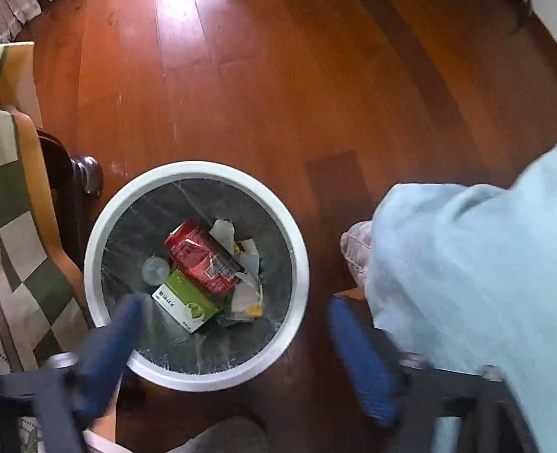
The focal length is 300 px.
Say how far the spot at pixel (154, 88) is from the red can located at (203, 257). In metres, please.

about 0.466 m

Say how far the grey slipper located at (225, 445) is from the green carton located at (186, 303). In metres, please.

about 0.298 m

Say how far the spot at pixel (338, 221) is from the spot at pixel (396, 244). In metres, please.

about 0.443 m

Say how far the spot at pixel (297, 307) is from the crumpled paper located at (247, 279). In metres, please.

about 0.132 m

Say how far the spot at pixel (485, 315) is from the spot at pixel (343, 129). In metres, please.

about 0.582 m

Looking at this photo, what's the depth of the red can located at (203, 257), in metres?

about 0.384 m

